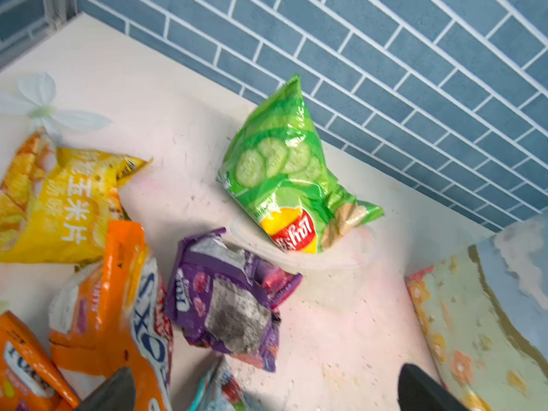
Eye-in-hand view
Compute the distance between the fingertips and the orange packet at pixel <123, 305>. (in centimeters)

8.8

